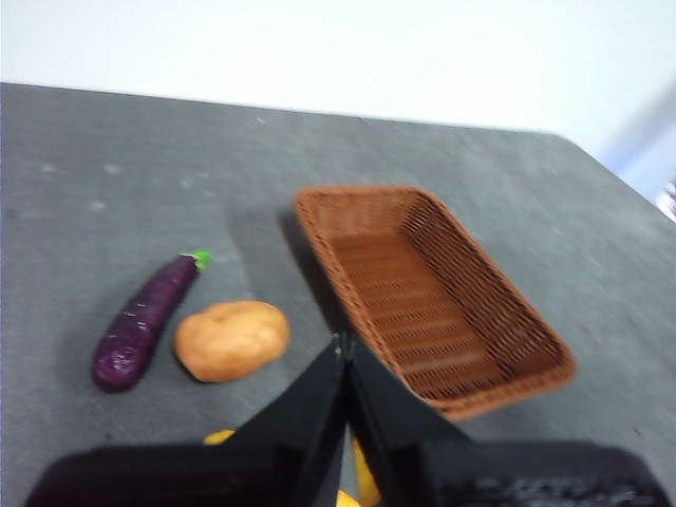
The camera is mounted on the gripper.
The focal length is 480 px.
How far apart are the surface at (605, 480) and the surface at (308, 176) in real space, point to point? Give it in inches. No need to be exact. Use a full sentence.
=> Measured point to point, the surface at (605, 480) and the surface at (308, 176) are 25 in apart.
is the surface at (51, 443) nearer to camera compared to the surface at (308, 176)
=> yes
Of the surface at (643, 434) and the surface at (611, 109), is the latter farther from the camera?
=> yes
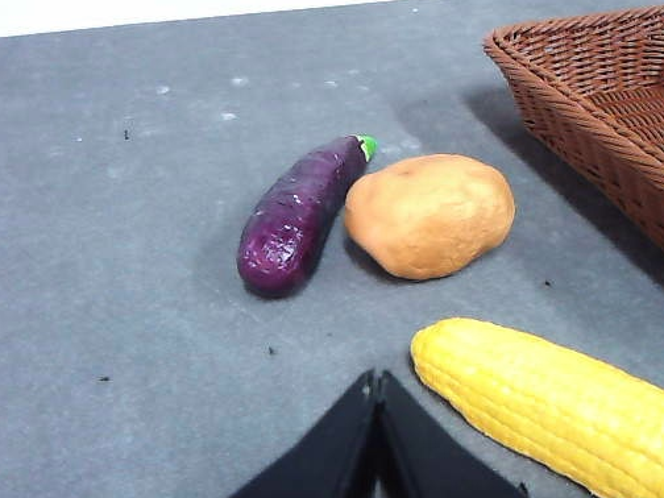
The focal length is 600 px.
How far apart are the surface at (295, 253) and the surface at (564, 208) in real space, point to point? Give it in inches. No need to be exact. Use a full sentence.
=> Measured point to point, the surface at (295, 253) and the surface at (564, 208) are 7 in apart.
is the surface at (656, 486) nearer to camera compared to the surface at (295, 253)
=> yes
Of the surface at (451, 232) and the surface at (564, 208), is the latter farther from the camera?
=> yes
